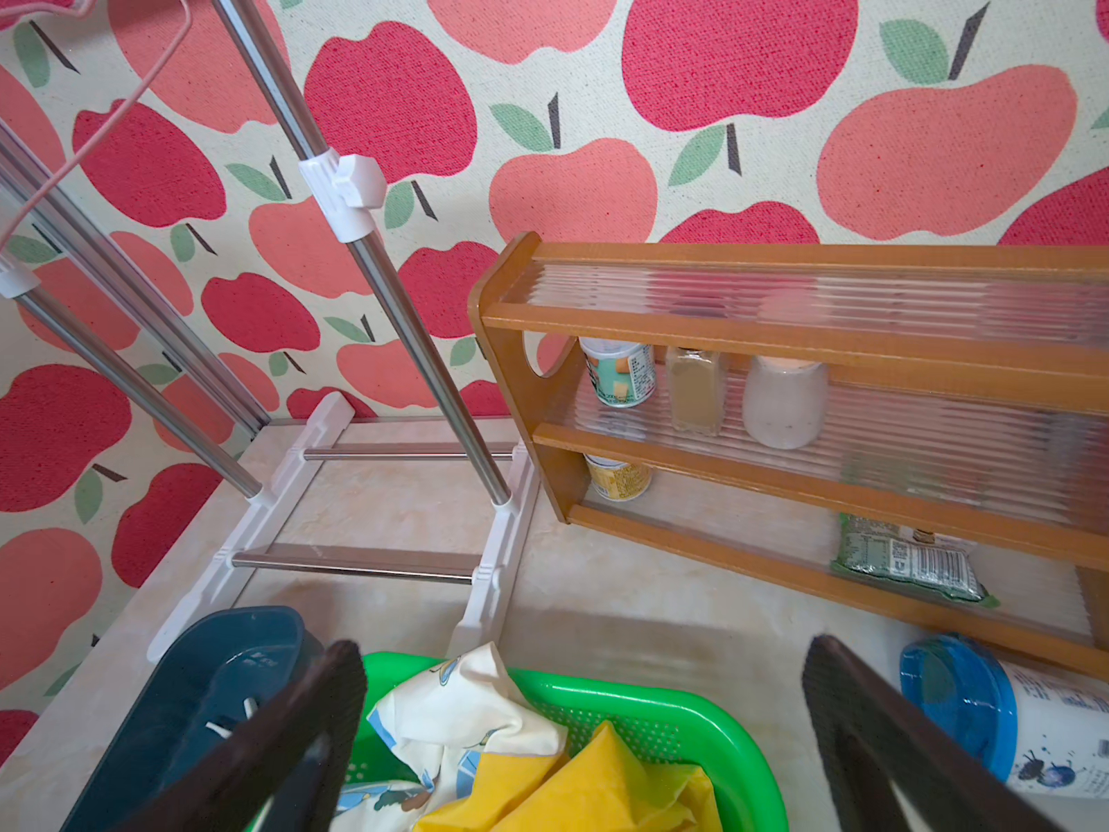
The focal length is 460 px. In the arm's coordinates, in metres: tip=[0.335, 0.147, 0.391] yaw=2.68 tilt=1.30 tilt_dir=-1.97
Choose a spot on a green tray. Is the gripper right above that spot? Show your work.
Green tray: at (674, 726)
Spot straight below the gripper: below the image
Offset right in the image: about 0.006 m
Offset up in the image: about 0.067 m
Image right, in the arm's axes = (cos(yaw), sin(yaw)) = (cos(2.68), sin(2.68)) = (-0.895, 0.445)
Image up, in the arm's axes = (-sin(yaw), cos(yaw)) = (-0.445, -0.895)
Move = offset right * image right + offset up * image up = 0.006 * (-0.895, 0.445) + 0.067 * (-0.445, -0.895) = (-0.035, -0.057) m
Goal = tip + move = (0.335, 0.147) + (-0.035, -0.057) = (0.300, 0.090) m
Distance to move = sqrt((-0.035)^2 + (-0.057)^2) = 0.067 m
Lined up (within 0.02 m)? 0.067 >= 0.02, so no
